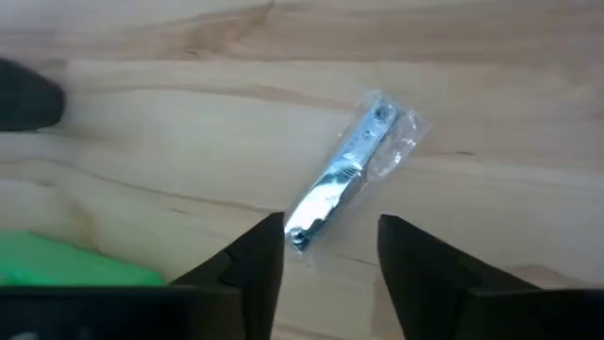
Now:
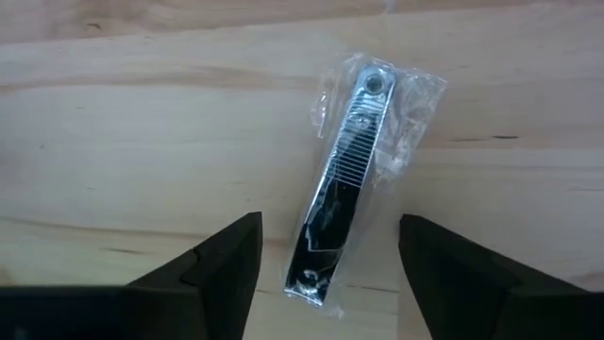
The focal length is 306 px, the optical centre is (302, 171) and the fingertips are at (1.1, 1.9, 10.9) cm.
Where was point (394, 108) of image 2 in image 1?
[391, 132]
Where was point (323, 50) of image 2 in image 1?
[346, 84]
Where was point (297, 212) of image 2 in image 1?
[299, 193]
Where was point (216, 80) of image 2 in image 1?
[266, 96]
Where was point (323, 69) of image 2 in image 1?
[342, 95]
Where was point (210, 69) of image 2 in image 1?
[264, 88]
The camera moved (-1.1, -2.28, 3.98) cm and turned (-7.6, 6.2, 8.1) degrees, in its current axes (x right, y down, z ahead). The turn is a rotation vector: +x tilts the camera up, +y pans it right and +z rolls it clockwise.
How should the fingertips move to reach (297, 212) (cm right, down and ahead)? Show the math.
In image 1: (299, 193)
Lens distortion: small
Without the rotation = (299, 193) rotated by (7.6, -6.2, -8.1) degrees = (266, 155)
Parallax in y = 155 - 212 = -57 px
Pixels from centre = 155 - 171 = -16 px
Depth = (focal length * move down - pixels from centre * move ahead) / parallax = (306 * (-2.28) - (-16) * 3.98) / (-57) = (-697.68 - (-63.68)) / (-57) = -634 / (-57) = 11.1 cm
Right of the camera = (x - centre x) * depth / focal length = (297 - 302) * 11.1 / 306 = -0.2 cm
Down from the camera = (y - centre y) * depth / focal length = (212 - 171) * 11.1 / 306 = 1.5 cm
From the fingertips = (right, down, depth) - fingertips = (-0.2, 1.5, 11.1) - (1.1, 1.9, 10.9) = (-1.3, -0.4, 0.2) cm
If I closed now, would that point be between the fingertips? yes
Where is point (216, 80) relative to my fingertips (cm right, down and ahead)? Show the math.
In image 1: (266, 96)
Lens distortion: small
Without the rotation = (266, 96) rotated by (7.6, -6.2, -8.1) degrees = (216, 58)
Parallax in y = 58 - 80 = -22 px
Pixels from centre = 58 - 171 = -113 px
Depth = (focal length * move down - pixels from centre * move ahead) / parallax = (306 * (-2.28) - (-113) * 3.98) / (-22) = (-697.68 - (-449.74)) / (-22) = -247.94 / (-22) = 11.3 cm
Right of the camera = (x - centre x) * depth / focal length = (216 - 302) * 11.3 / 306 = -3.2 cm
Down from the camera = (y - centre y) * depth / focal length = (80 - 171) * 11.3 / 306 = -3.4 cm
From the fingertips = (right, down, depth) - fingertips = (-3.2, -3.4, 11.3) - (1.1, 1.9, 10.9) = (-4.3, -5.3, 0.4) cm
If I closed now, would that point be between the fingertips? no
